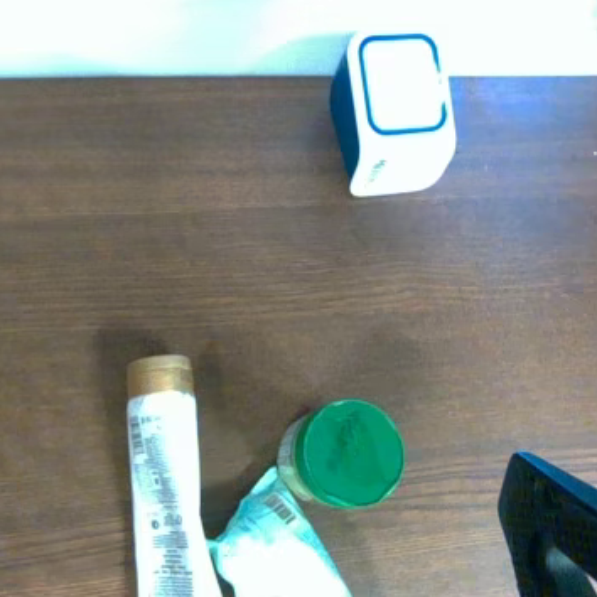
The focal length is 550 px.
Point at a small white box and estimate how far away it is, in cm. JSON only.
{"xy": [392, 110], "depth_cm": 45.7}
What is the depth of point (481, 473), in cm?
43.4
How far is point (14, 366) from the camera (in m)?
0.417
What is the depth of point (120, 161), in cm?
49.0
